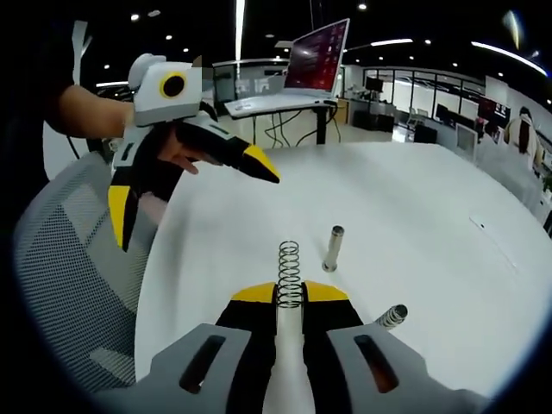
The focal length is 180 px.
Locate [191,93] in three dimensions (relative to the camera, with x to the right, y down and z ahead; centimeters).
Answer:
(-9.4, -11.2, 14.5)

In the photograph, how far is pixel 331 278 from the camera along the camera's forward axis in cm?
17.8

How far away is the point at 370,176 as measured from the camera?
0.374 meters

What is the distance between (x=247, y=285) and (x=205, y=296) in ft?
0.154

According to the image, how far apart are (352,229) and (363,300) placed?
4.22 inches

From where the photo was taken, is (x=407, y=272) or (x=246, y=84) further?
(x=246, y=84)

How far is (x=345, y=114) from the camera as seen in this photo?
4.426m

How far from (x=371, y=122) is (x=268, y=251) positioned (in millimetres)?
5075

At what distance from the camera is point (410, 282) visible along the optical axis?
0.518 feet

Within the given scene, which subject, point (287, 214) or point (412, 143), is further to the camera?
point (412, 143)

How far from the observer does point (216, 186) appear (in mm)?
354

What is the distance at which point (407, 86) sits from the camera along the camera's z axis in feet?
12.368

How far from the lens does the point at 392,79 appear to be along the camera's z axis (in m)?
4.012

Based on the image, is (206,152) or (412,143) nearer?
(206,152)

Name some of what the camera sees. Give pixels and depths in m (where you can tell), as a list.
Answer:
- mesh chair (78,285)
- bare pin (332,247): 0.169 m
- spring (288,262)

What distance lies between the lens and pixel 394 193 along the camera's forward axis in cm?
31.2

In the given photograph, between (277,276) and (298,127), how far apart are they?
385.3cm

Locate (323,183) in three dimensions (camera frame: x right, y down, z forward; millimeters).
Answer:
(77, -38, 349)
